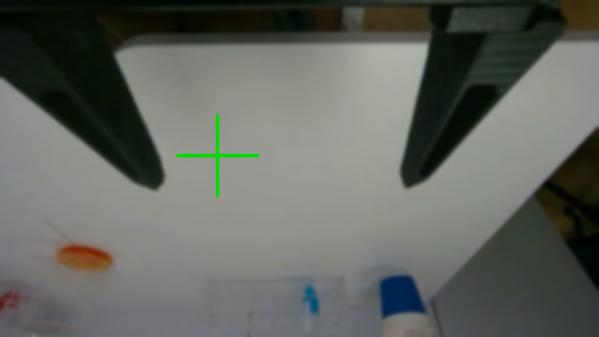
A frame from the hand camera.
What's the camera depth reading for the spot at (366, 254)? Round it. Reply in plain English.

Its depth is about 0.47 m.

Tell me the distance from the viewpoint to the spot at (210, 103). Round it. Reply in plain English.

It's 0.25 m away.

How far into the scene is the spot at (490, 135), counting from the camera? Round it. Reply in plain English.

0.29 m, roughly.

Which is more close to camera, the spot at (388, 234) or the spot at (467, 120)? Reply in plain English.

Going with the spot at (467, 120).

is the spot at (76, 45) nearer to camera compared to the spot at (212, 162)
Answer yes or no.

Yes

